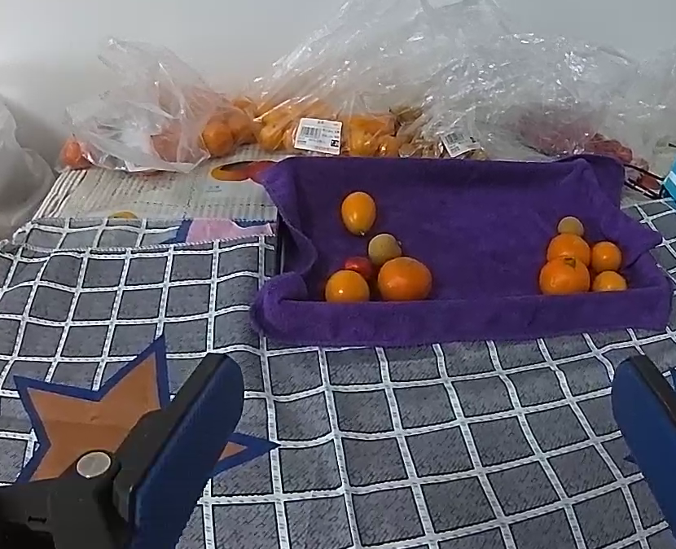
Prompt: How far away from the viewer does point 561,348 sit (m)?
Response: 0.362

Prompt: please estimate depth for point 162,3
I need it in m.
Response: 0.526

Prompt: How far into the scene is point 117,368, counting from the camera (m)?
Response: 0.336

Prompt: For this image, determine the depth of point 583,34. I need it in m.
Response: 0.570

